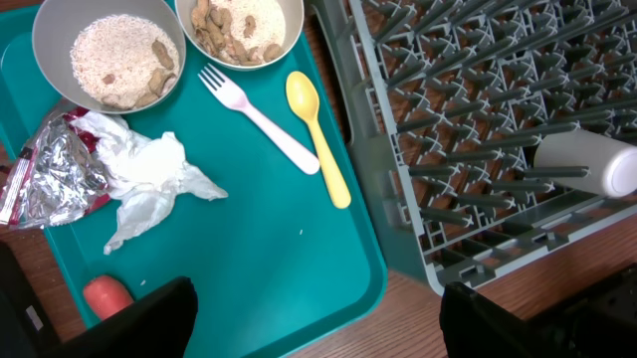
Q1. what's the forward distance to the white napkin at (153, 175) from the fingertips along the tool axis
A1. 8.1 inches

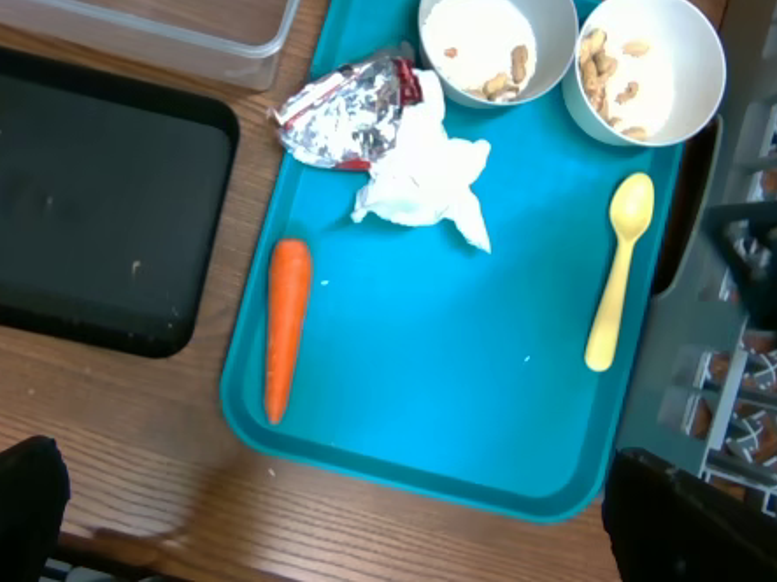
Q2. what's the forward distance to the white napkin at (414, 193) from the fingertips along the tool axis
A2. 12.8 inches

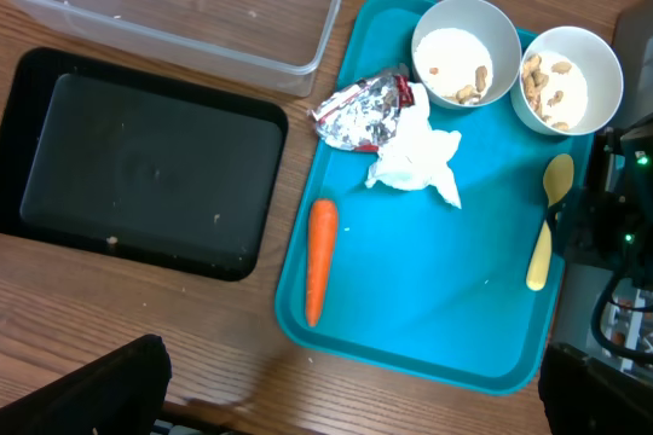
Q3. what's the forward distance to the carrot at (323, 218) from the fingertips along the tool axis
A3. 11.7 inches

